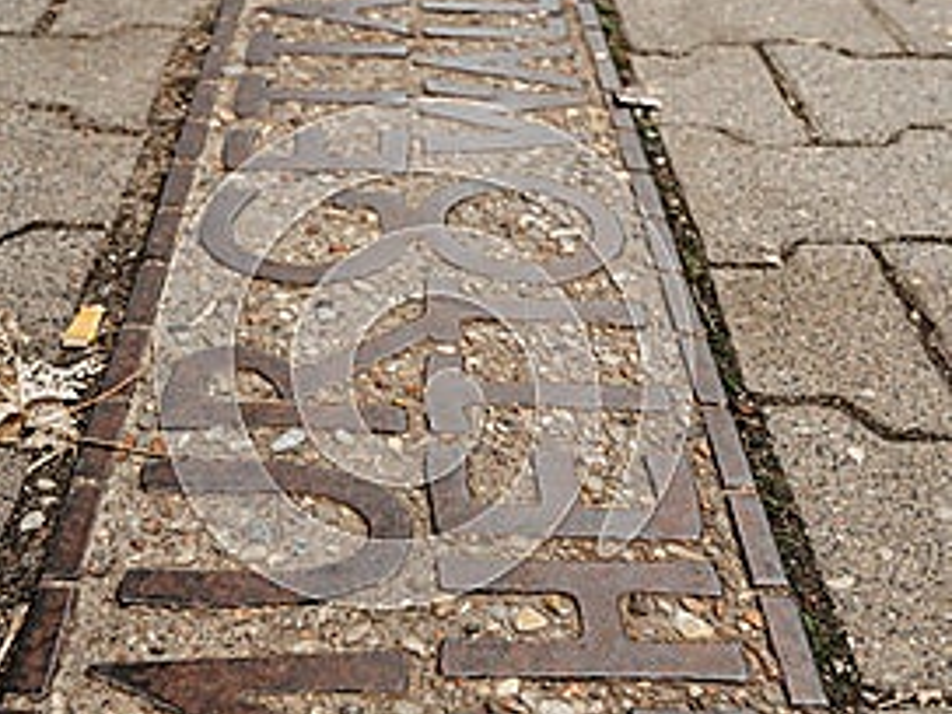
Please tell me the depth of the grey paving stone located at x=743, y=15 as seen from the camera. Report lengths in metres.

1.60 metres.

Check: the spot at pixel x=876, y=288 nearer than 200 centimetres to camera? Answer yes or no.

Yes.

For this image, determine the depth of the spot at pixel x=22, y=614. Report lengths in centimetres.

104 centimetres.

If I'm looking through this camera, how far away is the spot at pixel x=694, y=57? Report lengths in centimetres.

152 centimetres.

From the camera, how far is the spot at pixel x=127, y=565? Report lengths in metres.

1.07 metres.

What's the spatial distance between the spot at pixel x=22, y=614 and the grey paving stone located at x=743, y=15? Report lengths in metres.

0.76 metres.

